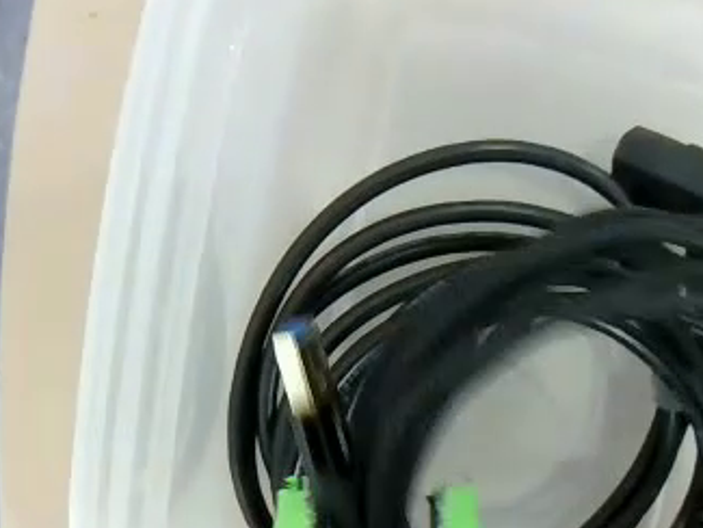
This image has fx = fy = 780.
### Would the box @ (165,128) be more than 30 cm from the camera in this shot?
No.

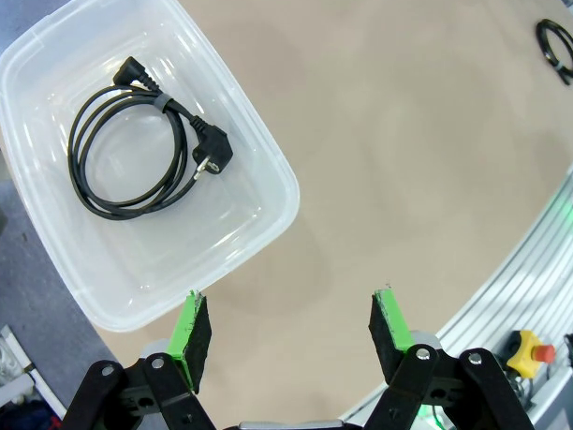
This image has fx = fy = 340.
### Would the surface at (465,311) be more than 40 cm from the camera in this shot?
Yes.

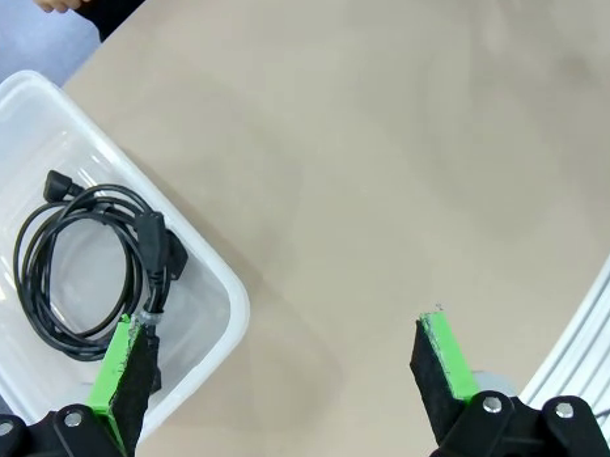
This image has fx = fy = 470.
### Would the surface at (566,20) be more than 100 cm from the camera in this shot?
No.

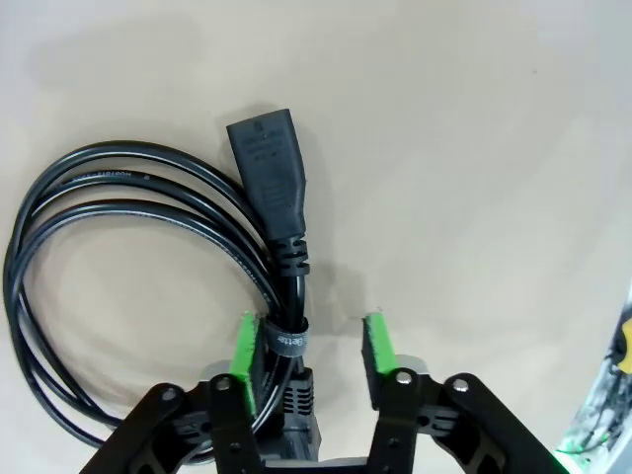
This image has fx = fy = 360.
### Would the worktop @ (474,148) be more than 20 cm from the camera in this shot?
No.

